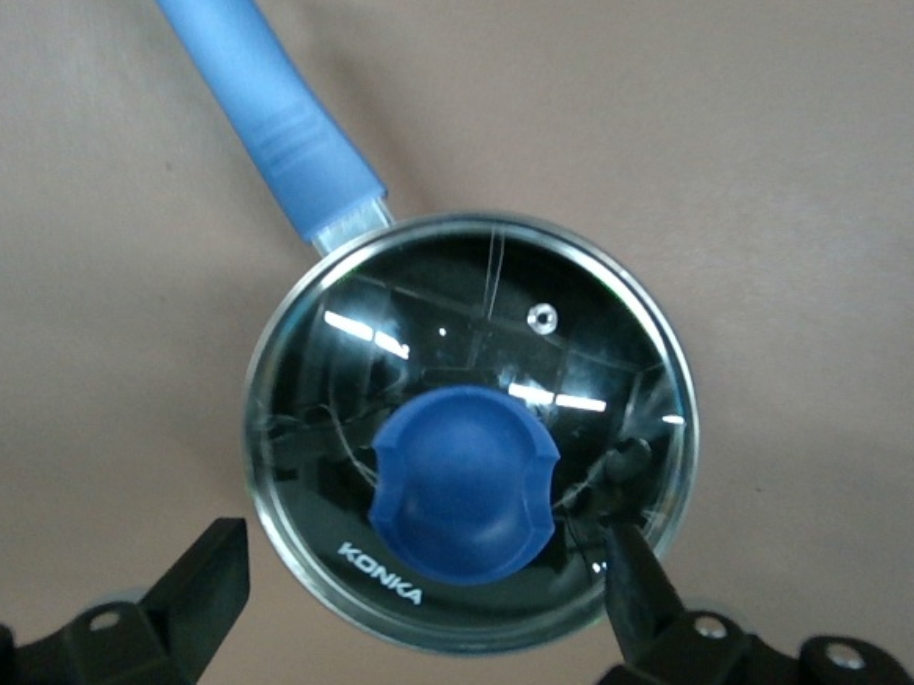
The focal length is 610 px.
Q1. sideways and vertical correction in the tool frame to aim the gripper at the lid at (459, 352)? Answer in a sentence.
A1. The in-plane displacement from the gripper axis to the lid at (459, 352) amounts to 0.8cm to the right and 4.8cm up.

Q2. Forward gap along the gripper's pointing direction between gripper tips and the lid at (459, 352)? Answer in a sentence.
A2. The fingertips would come level with the lid at (459, 352) after a forward move of 6.4cm.

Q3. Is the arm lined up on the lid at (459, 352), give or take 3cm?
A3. No

